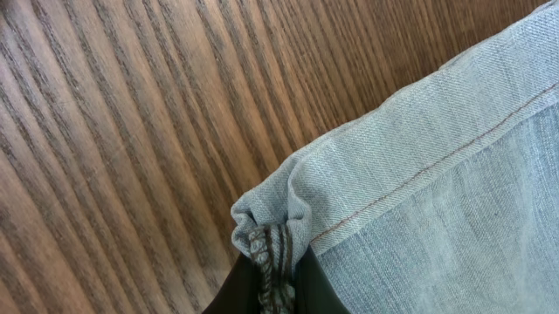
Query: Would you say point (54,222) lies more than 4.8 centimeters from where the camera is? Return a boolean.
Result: True
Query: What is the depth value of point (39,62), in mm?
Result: About 76 millimeters
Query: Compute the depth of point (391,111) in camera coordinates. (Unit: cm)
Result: About 9.0 centimeters
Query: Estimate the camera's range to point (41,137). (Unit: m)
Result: About 0.080 meters
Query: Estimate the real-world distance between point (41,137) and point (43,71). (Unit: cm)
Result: About 1.8 centimeters
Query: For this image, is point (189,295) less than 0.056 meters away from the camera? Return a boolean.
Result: False
